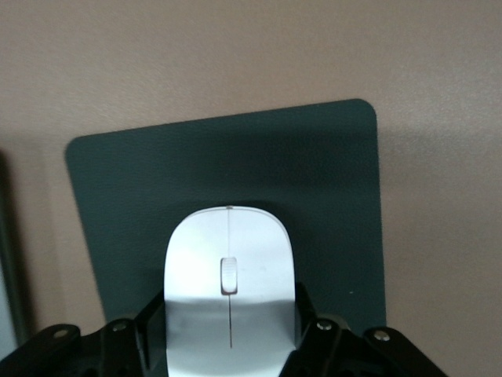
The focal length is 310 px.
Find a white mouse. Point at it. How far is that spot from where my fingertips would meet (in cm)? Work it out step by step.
Where the fingertips would meet: at (234, 306), depth ≈ 16.4 cm
White mouse: at (229, 278), depth ≈ 12.9 cm
Forward = object depth − fingertip depth = 12.9 − 16.4 = -3.5 cm
Right of the fingertips ≈ 0.0 cm
Down from the fingertips ≈ -2.5 cm
Straight-line distance = √(forward² + right² + down²) = √((-3.5)² + 0.0² + (-2.5)²) = 4.3 cm
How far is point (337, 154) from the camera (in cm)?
16.2
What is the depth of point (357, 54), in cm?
15.3
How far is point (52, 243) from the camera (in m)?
0.165
